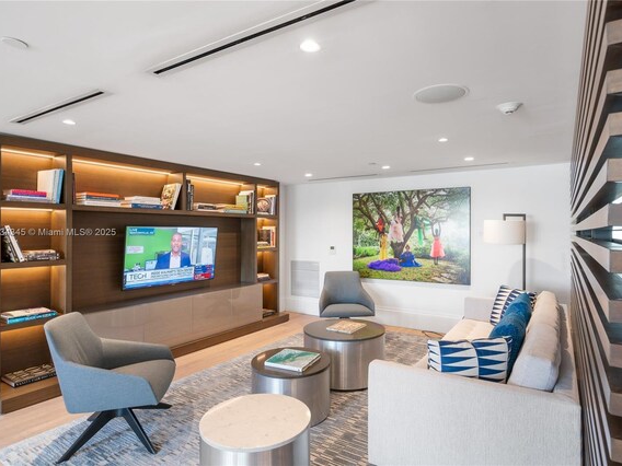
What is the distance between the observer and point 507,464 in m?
1.79

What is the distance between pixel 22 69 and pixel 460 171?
4.75m

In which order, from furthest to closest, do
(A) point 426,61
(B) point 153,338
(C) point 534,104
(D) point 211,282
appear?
1. (D) point 211,282
2. (B) point 153,338
3. (C) point 534,104
4. (A) point 426,61

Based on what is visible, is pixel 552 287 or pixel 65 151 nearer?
pixel 65 151

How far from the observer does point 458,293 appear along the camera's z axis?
515 centimetres

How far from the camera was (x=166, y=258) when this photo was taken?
4.70 meters

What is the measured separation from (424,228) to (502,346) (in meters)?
3.48

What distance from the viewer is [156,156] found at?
4288mm

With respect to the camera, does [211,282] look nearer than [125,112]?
No

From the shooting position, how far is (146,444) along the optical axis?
8.33 ft

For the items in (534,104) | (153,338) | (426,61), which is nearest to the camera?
(426,61)

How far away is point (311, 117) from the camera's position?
274cm

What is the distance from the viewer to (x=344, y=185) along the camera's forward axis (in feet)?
20.4

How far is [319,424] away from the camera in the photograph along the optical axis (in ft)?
9.27

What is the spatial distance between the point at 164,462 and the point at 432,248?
165 inches

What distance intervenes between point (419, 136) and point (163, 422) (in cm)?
321

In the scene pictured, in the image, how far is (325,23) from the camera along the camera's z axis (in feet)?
4.92

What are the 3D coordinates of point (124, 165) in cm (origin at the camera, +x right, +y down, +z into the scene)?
(-217, -78, 433)

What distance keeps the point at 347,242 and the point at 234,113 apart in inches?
152

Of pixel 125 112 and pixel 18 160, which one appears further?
pixel 18 160

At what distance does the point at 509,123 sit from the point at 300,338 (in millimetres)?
3677

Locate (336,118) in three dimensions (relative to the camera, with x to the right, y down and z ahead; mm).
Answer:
(199, -872, 2761)

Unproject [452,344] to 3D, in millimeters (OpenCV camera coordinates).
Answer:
(835, 653, 2101)
